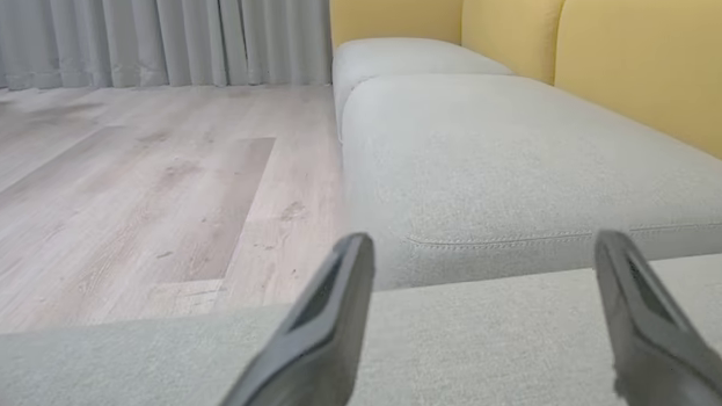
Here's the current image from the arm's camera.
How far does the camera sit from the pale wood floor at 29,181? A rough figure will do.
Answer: approximately 6 feet
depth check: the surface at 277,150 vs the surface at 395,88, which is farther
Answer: the surface at 277,150
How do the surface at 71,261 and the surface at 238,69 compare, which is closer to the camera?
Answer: the surface at 71,261
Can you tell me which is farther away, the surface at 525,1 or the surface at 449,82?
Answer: the surface at 525,1
